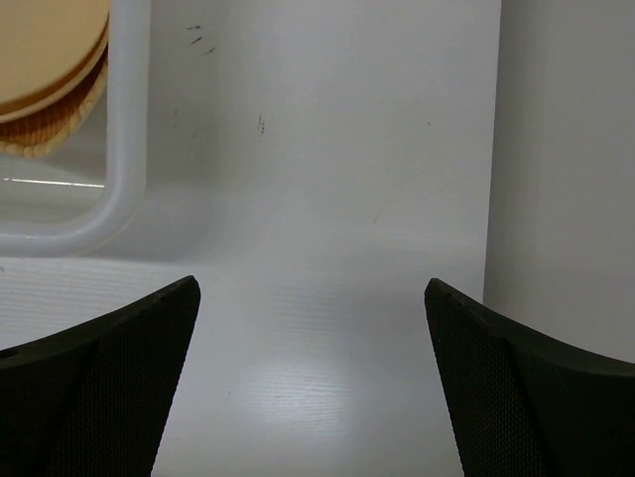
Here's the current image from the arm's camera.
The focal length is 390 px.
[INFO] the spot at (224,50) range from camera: 334 mm.
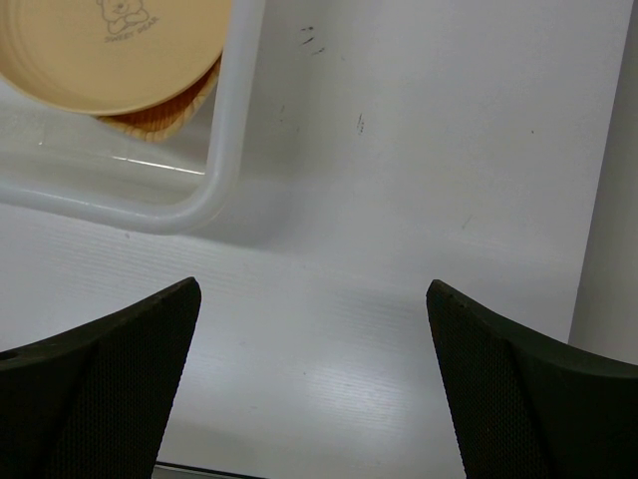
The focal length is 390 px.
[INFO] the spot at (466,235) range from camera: 361 mm.
